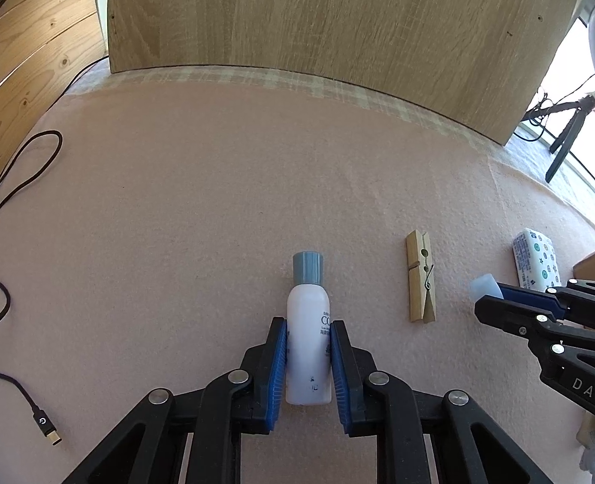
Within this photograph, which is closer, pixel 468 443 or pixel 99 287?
pixel 468 443

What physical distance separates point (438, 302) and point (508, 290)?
51mm

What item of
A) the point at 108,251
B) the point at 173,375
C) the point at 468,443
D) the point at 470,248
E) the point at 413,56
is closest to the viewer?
the point at 468,443

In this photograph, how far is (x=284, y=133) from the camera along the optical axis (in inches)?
7.84

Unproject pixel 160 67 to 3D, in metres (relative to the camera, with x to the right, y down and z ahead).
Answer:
(-0.169, -0.215, 0.239)

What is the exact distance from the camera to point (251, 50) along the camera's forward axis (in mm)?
231

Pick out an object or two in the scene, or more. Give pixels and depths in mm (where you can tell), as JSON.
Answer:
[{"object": "wooden clothespin", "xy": [421, 281], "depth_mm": 144}, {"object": "black USB cable", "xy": [7, 297]}, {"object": "patterned tissue pack", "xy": [536, 260]}, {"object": "cup", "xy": [484, 286], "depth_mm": 139}, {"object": "wooden panel", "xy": [328, 28]}, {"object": "white bottle", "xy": [307, 342], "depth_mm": 106}]

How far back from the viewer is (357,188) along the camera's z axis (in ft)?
0.600

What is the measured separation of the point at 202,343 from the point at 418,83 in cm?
32.4

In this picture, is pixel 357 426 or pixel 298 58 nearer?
pixel 357 426

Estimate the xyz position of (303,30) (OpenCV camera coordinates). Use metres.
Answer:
(0.003, -0.222, 0.211)

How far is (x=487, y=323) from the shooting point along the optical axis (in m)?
0.130

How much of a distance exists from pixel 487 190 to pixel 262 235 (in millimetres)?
228

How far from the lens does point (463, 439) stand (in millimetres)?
42

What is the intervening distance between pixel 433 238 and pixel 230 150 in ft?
0.532

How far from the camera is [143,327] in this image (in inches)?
4.74

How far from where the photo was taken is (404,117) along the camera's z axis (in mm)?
245

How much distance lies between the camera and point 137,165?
16.7 centimetres
